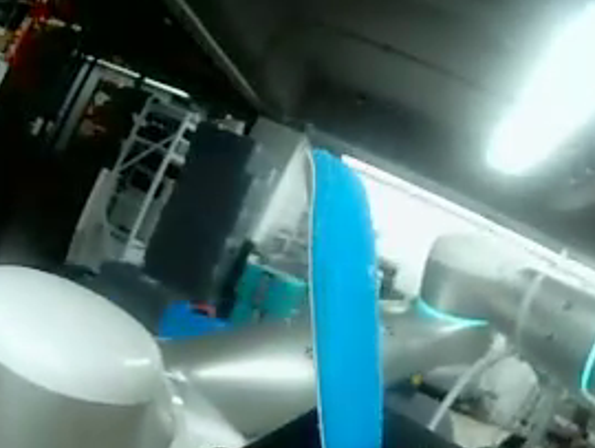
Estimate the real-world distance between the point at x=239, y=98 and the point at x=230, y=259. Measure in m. That's roughly 4.722 m.
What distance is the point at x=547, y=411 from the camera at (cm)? I'd estimate 304.1 cm.
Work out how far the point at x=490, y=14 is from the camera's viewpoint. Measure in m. The depth is 2.754 m.
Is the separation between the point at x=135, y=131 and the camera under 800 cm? Yes.
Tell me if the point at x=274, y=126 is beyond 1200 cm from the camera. No.
